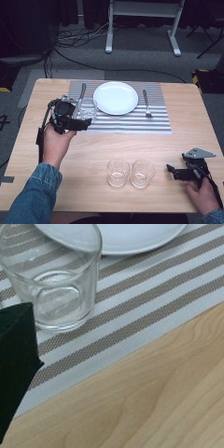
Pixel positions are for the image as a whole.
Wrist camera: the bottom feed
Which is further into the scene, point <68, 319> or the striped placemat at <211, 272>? striped placemat at <211, 272>
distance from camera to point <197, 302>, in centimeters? 28.2
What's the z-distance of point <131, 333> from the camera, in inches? 10.4
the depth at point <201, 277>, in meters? 0.297
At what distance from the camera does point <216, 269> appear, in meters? 0.303
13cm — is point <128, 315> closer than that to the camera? No
